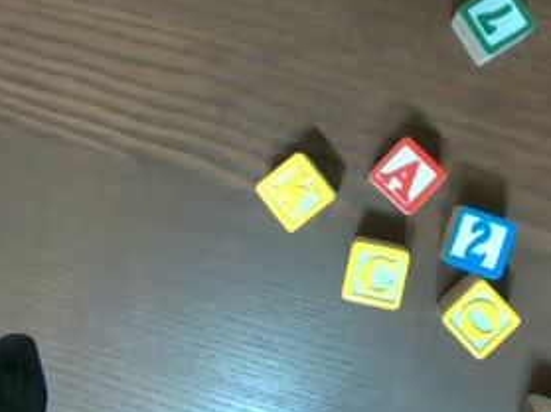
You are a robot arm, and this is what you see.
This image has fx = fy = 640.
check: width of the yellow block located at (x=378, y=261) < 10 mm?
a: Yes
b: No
b
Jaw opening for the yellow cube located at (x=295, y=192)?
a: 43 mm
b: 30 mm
b
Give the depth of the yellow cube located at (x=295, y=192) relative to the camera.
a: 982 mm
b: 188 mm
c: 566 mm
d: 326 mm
d
